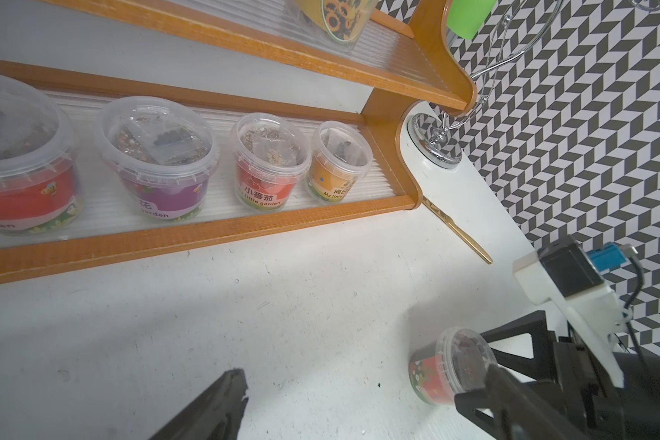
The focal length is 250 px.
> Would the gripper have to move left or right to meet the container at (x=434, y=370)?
right
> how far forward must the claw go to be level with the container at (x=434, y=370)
0.095 m
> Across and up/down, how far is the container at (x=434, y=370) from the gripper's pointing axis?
0.076 m right, 0.128 m down
